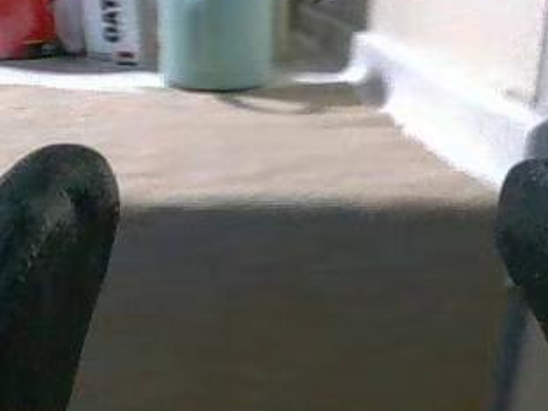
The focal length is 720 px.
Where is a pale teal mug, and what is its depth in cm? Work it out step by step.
Location: (215, 7)
Endpoints: (159, 29), (272, 29)
Size in pixels = 272 - 159 = 113 px
Physical size: about 7.3 cm
Depth = focal length * physical size / size in pixels = 720 * 7.3 / 113 = 46.5 cm
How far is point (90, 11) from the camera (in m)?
0.549
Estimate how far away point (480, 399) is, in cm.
29.4
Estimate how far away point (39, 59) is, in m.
0.576
